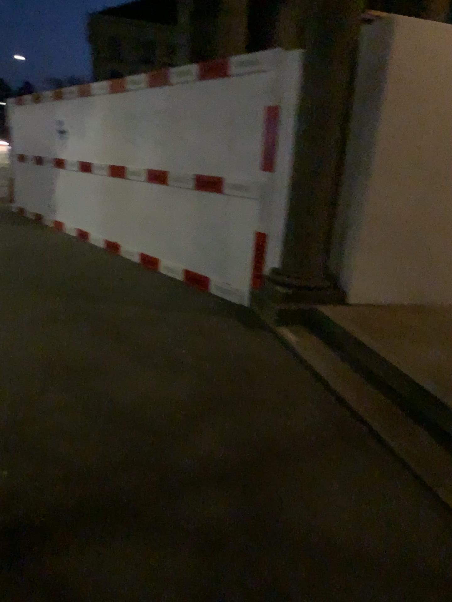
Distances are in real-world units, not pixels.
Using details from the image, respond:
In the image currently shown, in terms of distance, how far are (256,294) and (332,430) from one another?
1.86 m

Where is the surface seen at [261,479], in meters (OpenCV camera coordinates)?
(0.16, 0.80, 2.16)

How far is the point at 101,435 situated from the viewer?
7.87 feet

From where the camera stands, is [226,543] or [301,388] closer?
[226,543]

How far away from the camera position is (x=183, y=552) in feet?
5.68

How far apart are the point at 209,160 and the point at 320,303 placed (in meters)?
1.78

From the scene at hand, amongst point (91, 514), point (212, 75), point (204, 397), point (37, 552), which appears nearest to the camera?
point (37, 552)

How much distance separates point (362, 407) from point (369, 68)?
2.53m

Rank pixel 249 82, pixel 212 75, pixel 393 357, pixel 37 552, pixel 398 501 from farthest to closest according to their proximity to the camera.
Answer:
pixel 212 75, pixel 249 82, pixel 393 357, pixel 398 501, pixel 37 552

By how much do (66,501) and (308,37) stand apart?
339 centimetres

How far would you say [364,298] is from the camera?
13.4 ft

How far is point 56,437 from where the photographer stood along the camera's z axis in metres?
2.35

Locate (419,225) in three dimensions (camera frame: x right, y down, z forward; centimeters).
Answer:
(156, -55, 402)

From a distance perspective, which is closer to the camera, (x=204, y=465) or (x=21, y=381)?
(x=204, y=465)

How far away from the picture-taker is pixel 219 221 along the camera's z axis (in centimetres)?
480

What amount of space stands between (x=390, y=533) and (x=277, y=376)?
137 cm

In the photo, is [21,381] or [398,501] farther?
[21,381]

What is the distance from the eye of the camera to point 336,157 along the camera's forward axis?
3807 millimetres

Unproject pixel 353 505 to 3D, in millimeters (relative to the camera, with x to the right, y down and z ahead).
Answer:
(518, 855, 2027)

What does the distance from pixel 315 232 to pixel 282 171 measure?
1.88 feet

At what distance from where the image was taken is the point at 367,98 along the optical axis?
3795 millimetres

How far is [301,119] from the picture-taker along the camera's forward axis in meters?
3.79

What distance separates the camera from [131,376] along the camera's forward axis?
3.06m
